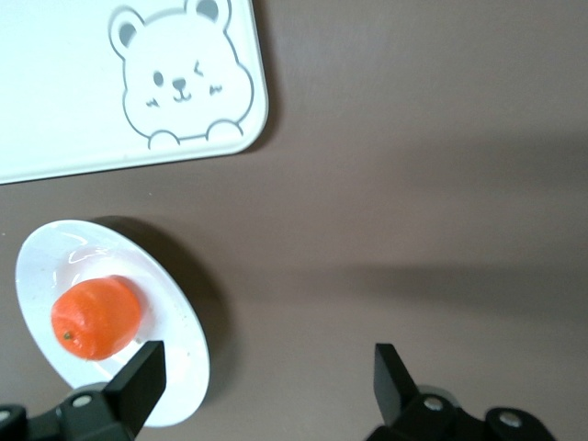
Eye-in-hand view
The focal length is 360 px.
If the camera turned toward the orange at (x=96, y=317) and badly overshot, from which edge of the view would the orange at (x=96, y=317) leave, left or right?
right
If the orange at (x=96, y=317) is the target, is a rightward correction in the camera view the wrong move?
yes
